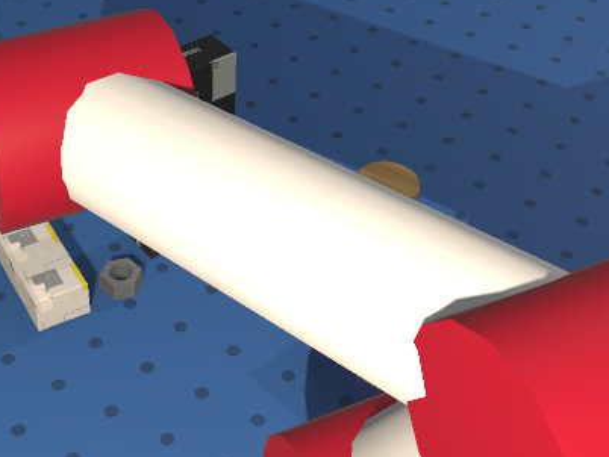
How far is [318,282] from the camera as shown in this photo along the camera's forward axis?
0.423 m

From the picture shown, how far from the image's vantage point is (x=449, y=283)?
39.8 cm

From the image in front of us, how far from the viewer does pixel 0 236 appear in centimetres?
91.8

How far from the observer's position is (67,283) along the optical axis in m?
0.883

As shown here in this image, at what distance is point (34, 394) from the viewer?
0.841 meters
